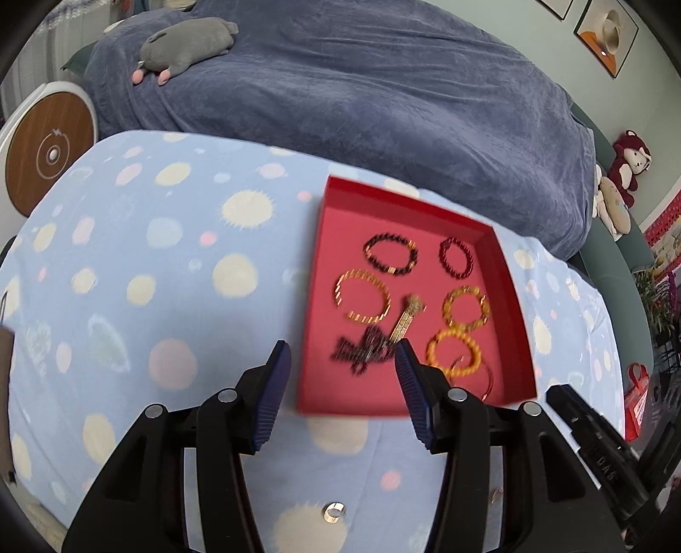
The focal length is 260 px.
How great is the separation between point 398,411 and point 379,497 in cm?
8.4

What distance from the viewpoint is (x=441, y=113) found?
0.786 m

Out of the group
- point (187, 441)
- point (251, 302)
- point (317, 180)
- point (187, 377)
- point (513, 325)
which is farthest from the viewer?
point (317, 180)

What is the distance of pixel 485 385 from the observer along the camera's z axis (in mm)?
243

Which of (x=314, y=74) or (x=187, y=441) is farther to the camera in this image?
(x=314, y=74)

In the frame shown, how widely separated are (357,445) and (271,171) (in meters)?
0.340

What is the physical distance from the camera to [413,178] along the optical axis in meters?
0.771

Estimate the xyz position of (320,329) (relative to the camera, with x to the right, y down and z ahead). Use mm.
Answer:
(-18, 48, 234)

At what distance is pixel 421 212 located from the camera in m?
0.314

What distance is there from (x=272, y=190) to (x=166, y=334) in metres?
0.213

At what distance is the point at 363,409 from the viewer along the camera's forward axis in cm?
20.5

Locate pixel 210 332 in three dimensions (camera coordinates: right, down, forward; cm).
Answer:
(-11.3, 4.9, 20.6)

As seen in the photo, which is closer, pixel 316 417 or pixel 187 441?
pixel 187 441

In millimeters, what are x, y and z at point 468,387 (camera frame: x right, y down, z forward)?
(135, 117, 236)

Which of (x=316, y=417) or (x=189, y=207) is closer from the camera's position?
(x=316, y=417)

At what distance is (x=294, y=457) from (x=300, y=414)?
38mm

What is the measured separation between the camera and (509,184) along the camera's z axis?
74.7 cm

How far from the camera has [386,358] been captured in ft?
0.764

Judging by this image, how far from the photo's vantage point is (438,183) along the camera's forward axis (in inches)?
30.40

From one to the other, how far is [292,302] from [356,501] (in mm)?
192

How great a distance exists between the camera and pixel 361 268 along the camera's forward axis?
282mm

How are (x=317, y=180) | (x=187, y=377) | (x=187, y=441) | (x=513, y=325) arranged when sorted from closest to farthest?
(x=187, y=441) → (x=187, y=377) → (x=513, y=325) → (x=317, y=180)

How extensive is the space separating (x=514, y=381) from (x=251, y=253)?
321mm
